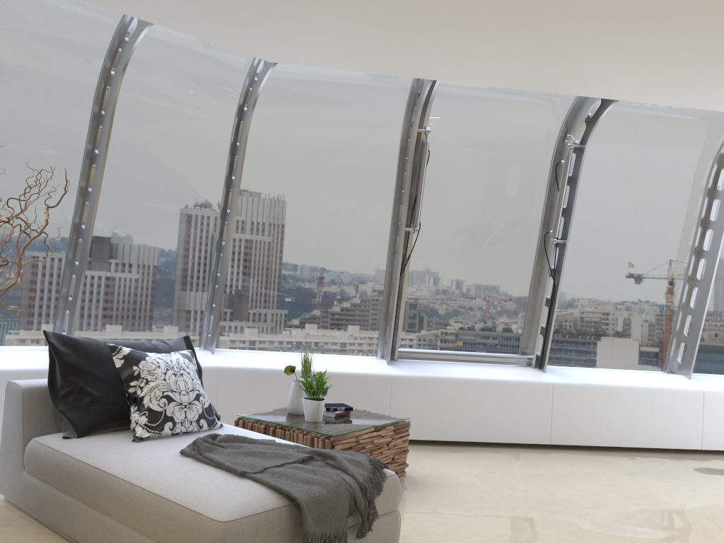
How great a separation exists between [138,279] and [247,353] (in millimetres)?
1185

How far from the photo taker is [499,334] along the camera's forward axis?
629 cm

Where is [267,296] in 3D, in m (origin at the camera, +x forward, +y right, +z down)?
(5.94, -0.89, 0.24)

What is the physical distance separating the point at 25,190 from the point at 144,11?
4.14 feet

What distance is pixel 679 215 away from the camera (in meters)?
6.19

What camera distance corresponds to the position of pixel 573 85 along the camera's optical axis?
445 cm

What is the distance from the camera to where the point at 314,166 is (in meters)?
5.69

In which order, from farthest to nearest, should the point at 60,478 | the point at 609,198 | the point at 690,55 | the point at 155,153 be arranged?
the point at 609,198, the point at 155,153, the point at 690,55, the point at 60,478

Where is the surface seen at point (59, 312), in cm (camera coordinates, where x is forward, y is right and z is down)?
(506, -244, 33)

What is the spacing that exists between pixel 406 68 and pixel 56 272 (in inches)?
124

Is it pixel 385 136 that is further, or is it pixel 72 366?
pixel 385 136

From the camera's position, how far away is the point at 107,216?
5.08 meters

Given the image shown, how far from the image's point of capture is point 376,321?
6.11 metres

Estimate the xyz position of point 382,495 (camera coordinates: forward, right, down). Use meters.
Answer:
(3.08, 0.10, 1.10)

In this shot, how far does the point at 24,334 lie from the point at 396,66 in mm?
3545

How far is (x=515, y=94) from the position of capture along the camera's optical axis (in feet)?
17.9

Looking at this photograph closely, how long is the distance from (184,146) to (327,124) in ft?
4.10

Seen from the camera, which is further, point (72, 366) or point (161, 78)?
point (161, 78)

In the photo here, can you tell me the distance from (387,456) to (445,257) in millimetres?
2223

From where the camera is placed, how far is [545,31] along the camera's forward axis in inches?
143

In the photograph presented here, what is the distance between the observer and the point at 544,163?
19.4 feet

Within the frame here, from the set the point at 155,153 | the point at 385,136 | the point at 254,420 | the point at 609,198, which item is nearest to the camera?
the point at 254,420
